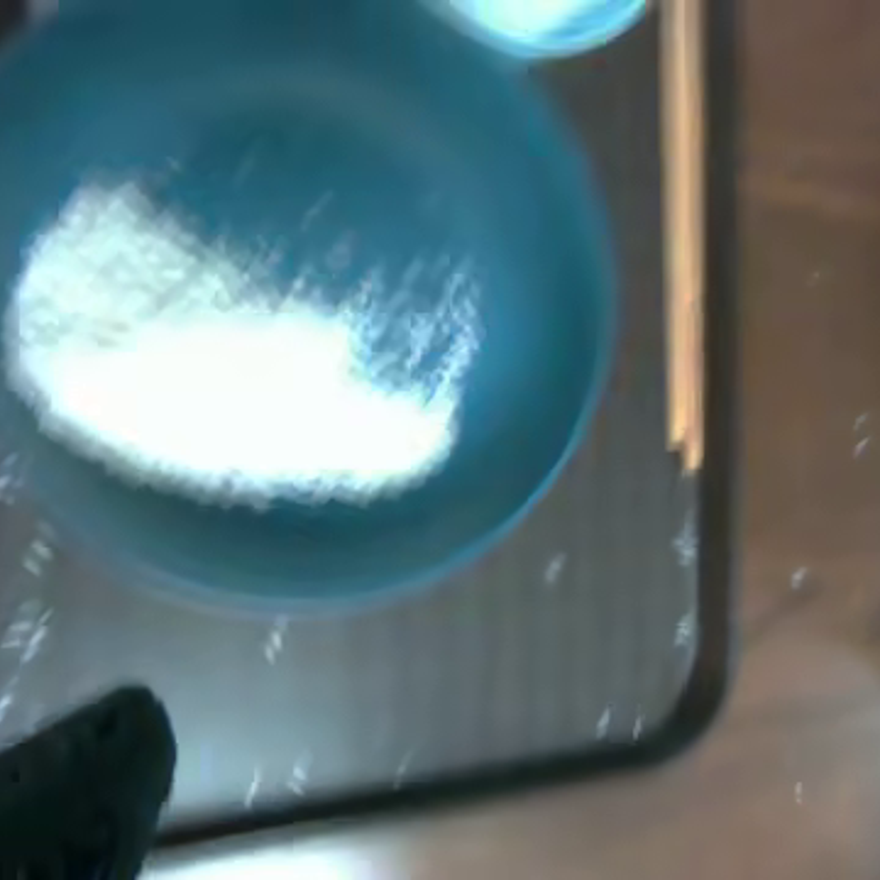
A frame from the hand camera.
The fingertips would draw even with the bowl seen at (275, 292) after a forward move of 20.0 centimeters.
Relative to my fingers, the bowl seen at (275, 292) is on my left.
